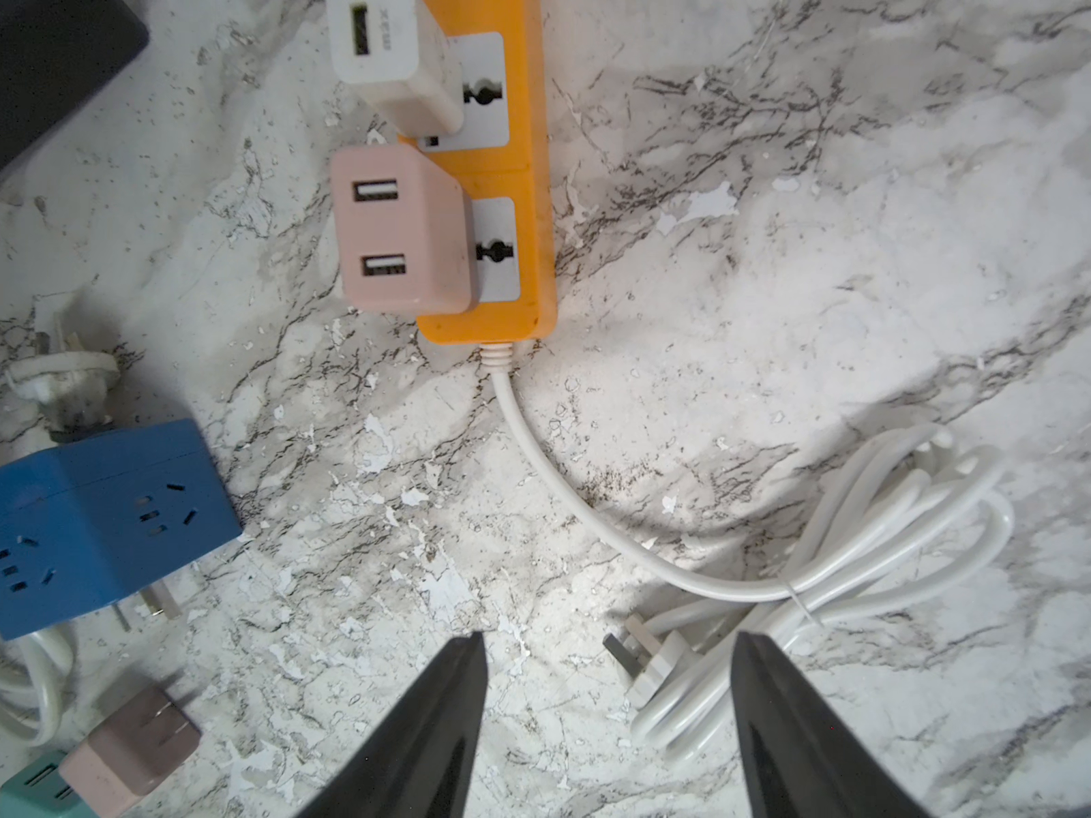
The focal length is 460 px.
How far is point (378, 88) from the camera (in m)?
0.129
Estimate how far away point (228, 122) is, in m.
0.198
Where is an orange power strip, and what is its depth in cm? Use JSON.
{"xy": [532, 177], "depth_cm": 16.3}
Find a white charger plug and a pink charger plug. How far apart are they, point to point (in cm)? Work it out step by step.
White charger plug: pixel (392, 63), depth ≈ 12.7 cm
Pink charger plug: pixel (398, 227), depth ≈ 12.5 cm
Offset in the image plane ≈ 4.3 cm
Depth offset = 12.7 - 12.5 = 0.2 cm
Distance = √(offset in the image plane² + depth offset²) = √(4.3² + 0.2²) = 4.3 cm
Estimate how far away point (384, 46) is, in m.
0.127
